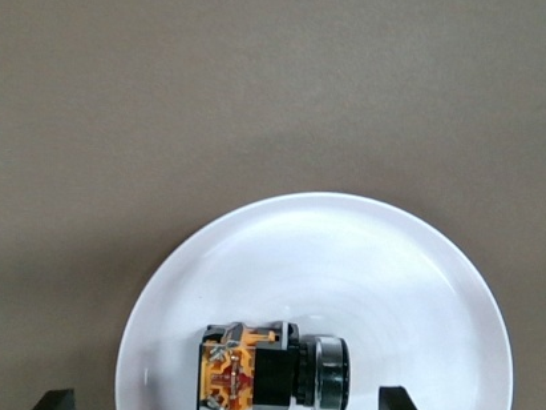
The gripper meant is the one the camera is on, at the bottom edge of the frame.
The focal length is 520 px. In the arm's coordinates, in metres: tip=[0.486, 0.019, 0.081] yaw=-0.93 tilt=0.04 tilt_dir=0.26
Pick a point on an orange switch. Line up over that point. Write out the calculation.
Orange switch: at (270, 372)
Going straight down, the gripper lands at: (233, 327)
Offset right in the picture ≈ 0.016 m
Offset up in the picture ≈ -0.016 m
Picture right, in the arm's axes = (cos(yaw), sin(yaw)) = (cos(-0.93), sin(-0.93)) = (0.598, -0.802)
Picture up, in the arm's axes = (-sin(yaw), cos(yaw)) = (0.802, 0.598)
Move = offset right × picture right + offset up × picture up = 0.016 × (0.598, -0.802) + (-0.016) × (0.802, 0.598) = (-0.003, -0.022) m
Goal = tip + move = (0.486, 0.019) + (-0.003, -0.022) = (0.483, -0.003) m
Length of the move = √((-0.003)² + (-0.022)²) = 0.022 m
Lined up already (within 0.02 m)? 0.022 ≥ 0.02, so no
